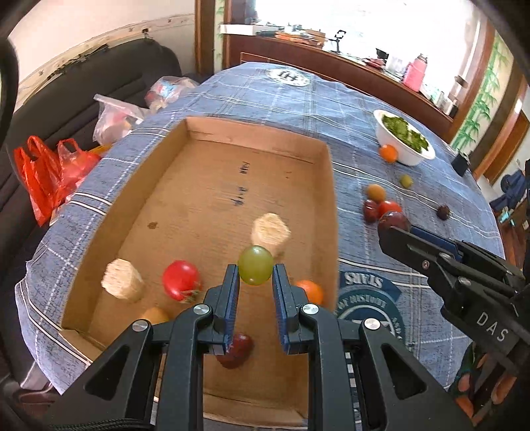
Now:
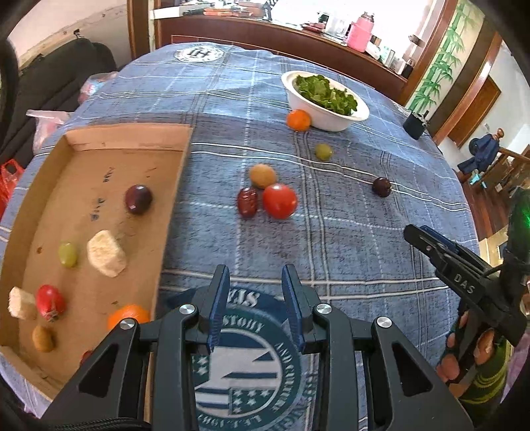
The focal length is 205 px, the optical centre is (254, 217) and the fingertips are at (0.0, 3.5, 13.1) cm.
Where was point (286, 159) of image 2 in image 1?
[385, 183]
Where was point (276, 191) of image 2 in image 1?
[389, 206]
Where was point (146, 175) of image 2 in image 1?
[285, 176]
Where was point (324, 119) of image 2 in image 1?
[405, 155]
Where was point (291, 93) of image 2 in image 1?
[384, 130]
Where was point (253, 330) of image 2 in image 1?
[380, 306]
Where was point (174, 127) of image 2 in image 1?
[310, 140]
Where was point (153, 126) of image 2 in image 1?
[288, 134]
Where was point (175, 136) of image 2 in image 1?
[309, 148]
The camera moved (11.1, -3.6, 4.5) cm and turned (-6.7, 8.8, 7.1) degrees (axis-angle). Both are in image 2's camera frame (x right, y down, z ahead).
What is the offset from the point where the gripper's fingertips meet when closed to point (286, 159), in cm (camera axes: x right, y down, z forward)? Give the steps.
Same point in image 1: (385, 183)
Lens distortion: too large to triangulate
Estimated depth ~ 24.3 cm
Right of the camera ~ 3.8 cm
Down from the camera ~ -7.1 cm
Offset = (right, down, depth) - fingertips = (3.8, -7.1, 24.3) - (0.0, 3.5, 13.1) = (3.8, -10.6, 11.2) cm
Between the fingers? no
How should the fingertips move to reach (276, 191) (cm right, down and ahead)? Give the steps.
Same point in image 1: (389, 206)
Lens distortion: too large to triangulate
Estimated depth ~ 18.8 cm
Right of the camera = (x - centre x) * depth / focal length = (276 - 254) * 18.8 / 205 = 2.0 cm
Down from the camera = (y - centre y) * depth / focal length = (191 - 217) * 18.8 / 205 = -2.4 cm
Offset = (right, down, depth) - fingertips = (2.0, -2.4, 18.8) - (0.0, 3.5, 13.1) = (2.0, -5.9, 5.7) cm
Between the fingers? no
